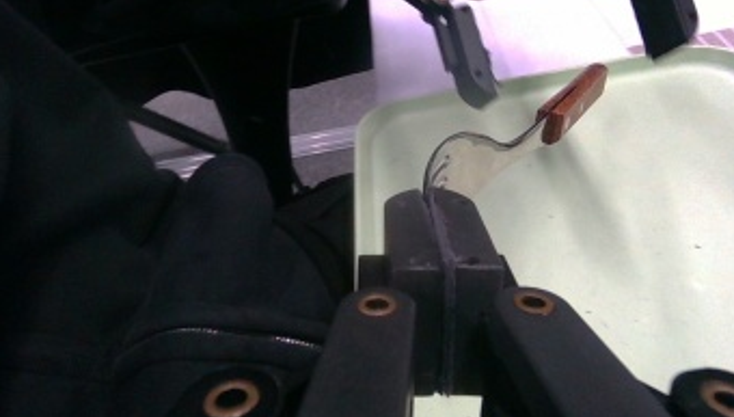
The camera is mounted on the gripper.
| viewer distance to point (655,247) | 23.2 cm |
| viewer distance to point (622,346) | 20.3 cm |
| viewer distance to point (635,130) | 28.8 cm |
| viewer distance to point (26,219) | 24.6 cm |
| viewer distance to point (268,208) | 30.7 cm |
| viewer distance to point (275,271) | 27.1 cm |
